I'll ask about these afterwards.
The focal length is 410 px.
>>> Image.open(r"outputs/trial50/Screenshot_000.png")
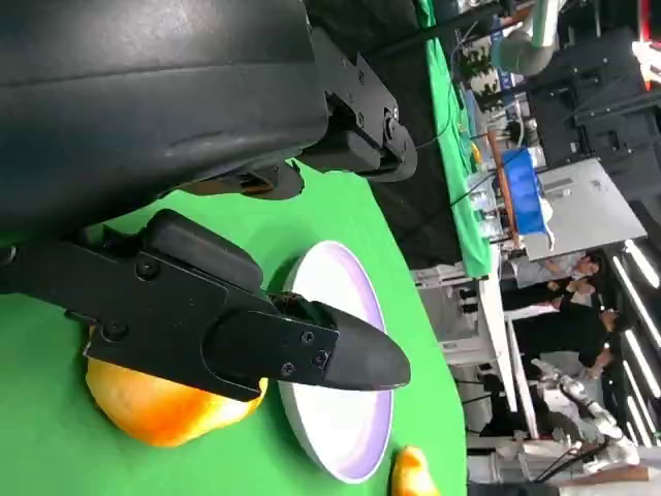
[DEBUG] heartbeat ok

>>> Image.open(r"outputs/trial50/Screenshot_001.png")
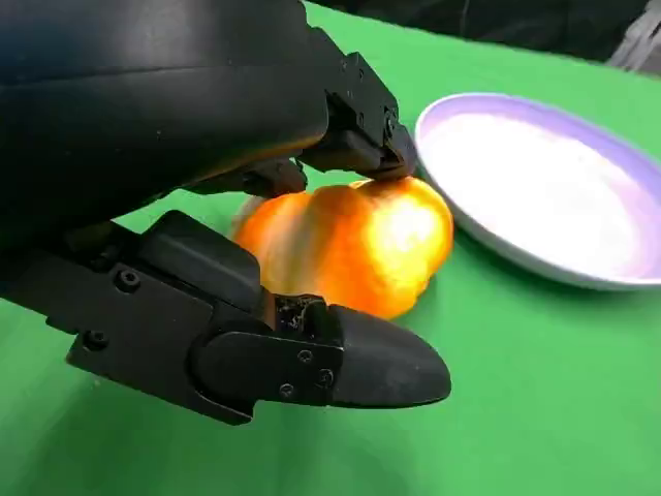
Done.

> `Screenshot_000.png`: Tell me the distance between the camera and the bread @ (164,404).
16 centimetres
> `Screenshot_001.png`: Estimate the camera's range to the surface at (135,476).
13 centimetres
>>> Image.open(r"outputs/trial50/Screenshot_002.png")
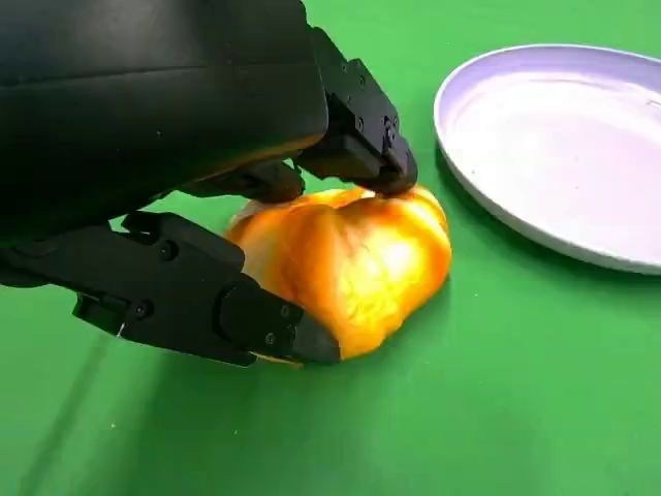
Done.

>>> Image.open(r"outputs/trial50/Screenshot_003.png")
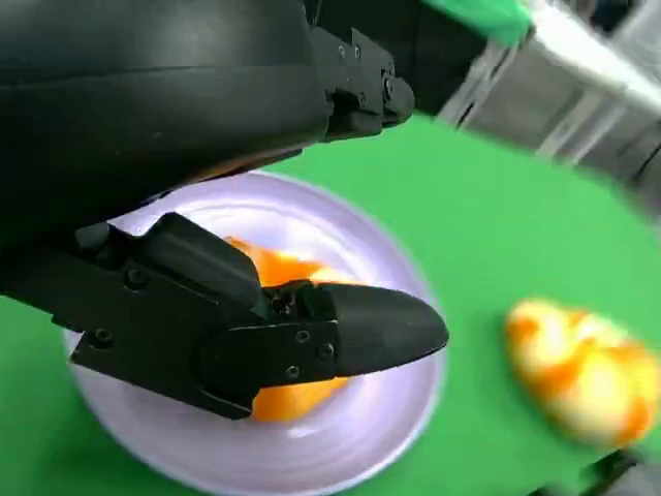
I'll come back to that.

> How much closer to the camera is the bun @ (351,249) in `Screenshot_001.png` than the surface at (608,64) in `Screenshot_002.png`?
13 centimetres
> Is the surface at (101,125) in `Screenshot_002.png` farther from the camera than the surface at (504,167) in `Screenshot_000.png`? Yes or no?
No
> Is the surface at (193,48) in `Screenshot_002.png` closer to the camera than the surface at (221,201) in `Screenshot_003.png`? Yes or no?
Yes
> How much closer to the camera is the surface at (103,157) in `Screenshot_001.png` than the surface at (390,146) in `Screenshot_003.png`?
37 centimetres
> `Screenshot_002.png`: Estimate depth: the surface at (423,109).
28 centimetres
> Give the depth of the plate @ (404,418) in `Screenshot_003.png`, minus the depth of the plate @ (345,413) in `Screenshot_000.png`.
-16 centimetres
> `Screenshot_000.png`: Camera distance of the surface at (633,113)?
210 centimetres
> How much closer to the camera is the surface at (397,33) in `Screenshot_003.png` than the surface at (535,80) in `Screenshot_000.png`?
151 centimetres
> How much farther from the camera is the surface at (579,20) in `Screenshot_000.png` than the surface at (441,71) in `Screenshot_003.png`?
382 centimetres
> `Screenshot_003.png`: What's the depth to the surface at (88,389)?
15 centimetres
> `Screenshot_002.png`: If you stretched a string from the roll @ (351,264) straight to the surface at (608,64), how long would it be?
27 centimetres
